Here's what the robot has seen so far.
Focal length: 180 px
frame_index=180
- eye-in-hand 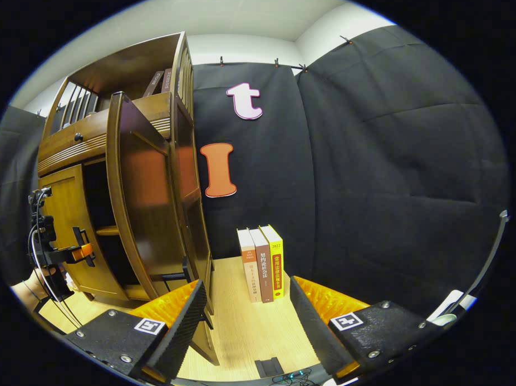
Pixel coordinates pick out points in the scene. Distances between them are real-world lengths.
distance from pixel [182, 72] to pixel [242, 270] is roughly 993 millimeters
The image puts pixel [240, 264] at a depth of 846 millimeters.
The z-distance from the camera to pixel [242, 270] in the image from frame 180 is 783 millimeters.
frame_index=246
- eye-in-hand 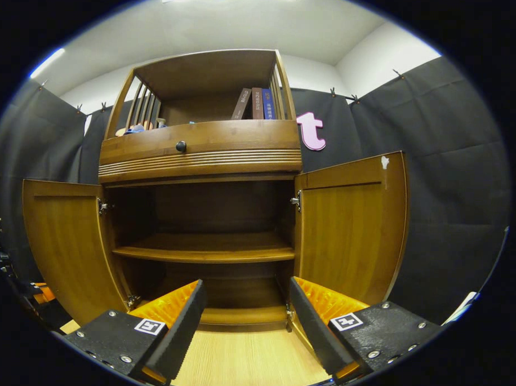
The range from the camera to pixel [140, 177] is 370 millimeters.
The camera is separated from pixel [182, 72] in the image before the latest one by 443 millimeters.
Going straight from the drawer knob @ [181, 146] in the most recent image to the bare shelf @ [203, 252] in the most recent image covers 335 millimeters.
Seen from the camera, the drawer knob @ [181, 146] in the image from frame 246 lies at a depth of 373 millimeters.
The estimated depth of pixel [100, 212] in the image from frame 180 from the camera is 400 millimeters.
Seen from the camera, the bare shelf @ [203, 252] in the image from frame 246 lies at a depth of 470 millimeters.
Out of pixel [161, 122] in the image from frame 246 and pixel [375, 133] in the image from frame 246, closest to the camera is pixel [161, 122] in the image from frame 246.
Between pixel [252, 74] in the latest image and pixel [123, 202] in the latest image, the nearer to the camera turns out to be pixel [123, 202] in the latest image.
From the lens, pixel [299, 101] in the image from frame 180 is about 981 millimeters away.
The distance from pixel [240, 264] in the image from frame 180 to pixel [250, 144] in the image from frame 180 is 732 millimeters.
